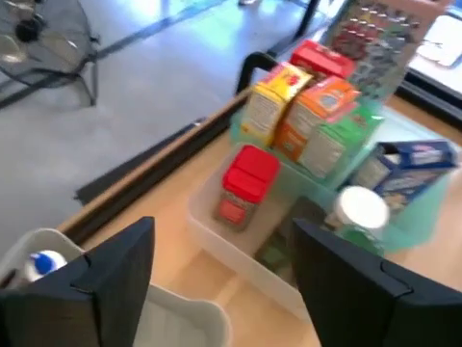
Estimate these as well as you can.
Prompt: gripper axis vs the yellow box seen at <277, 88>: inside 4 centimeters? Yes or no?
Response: no

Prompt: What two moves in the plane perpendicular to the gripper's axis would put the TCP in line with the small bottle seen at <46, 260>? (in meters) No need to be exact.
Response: The gripper should go 0.12 meters to the left and 0.09 meters down.

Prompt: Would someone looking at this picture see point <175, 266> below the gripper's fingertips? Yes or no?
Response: Yes.

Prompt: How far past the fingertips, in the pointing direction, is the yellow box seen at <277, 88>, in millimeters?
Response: Roughly 262 millimeters ahead of the tips.

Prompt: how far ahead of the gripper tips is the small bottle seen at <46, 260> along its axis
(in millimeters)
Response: 105 millimeters ahead.

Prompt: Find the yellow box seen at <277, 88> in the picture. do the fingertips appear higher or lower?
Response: In the picture, the fingertips appear lower than the yellow box seen at <277, 88>.

